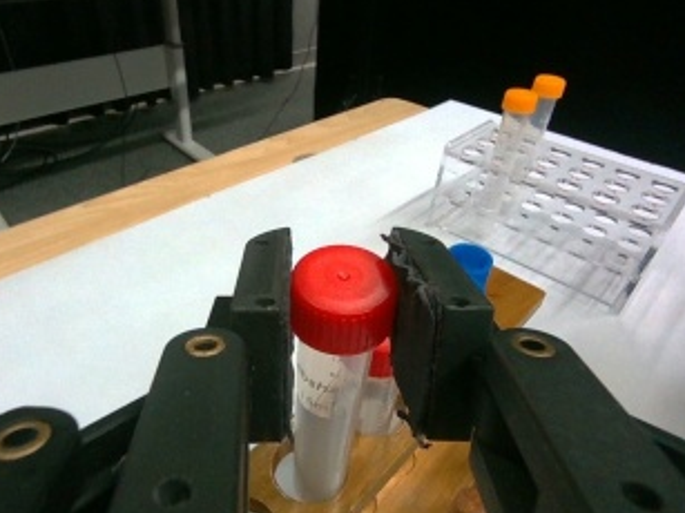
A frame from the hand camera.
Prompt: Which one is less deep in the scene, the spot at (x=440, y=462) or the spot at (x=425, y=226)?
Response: I'd say the spot at (x=440, y=462).

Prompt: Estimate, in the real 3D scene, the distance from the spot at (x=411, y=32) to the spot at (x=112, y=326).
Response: Roughly 51 in.

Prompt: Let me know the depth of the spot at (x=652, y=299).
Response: Maybe 14 in.

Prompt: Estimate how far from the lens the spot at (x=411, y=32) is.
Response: It's about 53 in away.

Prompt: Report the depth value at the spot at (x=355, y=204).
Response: Somewhere near 17 in.

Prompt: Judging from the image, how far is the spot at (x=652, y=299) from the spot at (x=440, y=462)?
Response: Around 9 in, point to point.

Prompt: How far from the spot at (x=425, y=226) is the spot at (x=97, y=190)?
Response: I get 58 in.

